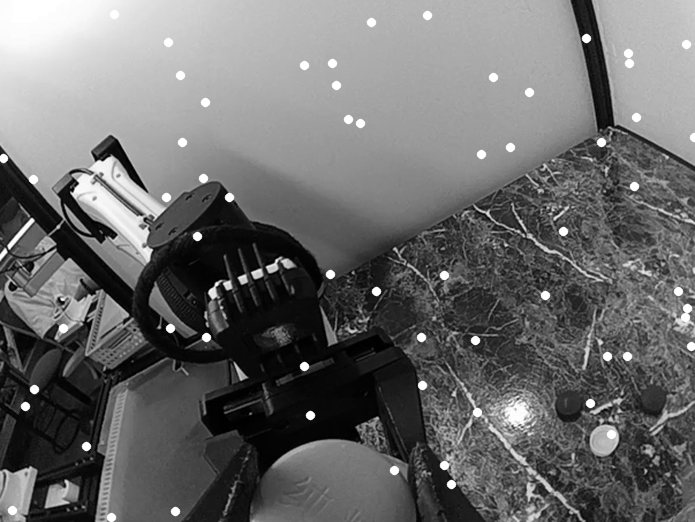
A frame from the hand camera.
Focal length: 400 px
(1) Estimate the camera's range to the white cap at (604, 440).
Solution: 31.1 cm.
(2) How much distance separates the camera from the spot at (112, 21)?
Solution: 41.9 cm.
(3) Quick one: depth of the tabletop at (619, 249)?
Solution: 46.1 cm.
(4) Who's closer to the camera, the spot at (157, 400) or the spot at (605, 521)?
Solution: The spot at (605, 521).
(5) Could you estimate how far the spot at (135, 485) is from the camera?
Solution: 54.6 cm.
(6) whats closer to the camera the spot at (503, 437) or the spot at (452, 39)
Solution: The spot at (503, 437).
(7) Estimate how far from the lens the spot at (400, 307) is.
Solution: 58.8 cm.
